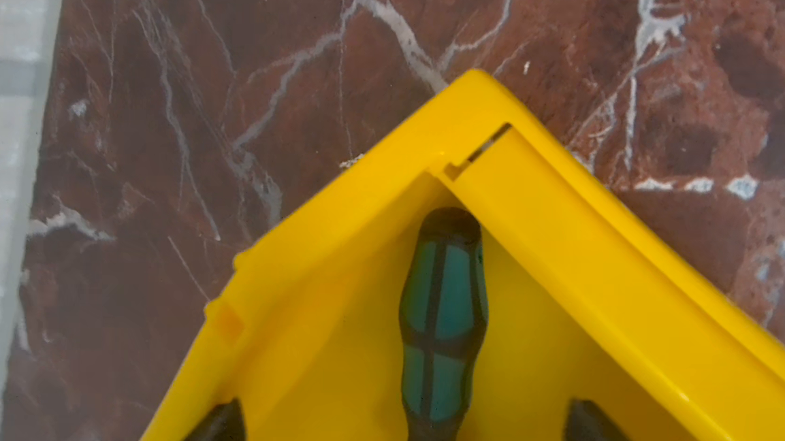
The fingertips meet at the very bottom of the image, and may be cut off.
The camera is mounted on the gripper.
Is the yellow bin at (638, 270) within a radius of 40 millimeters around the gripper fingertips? No.
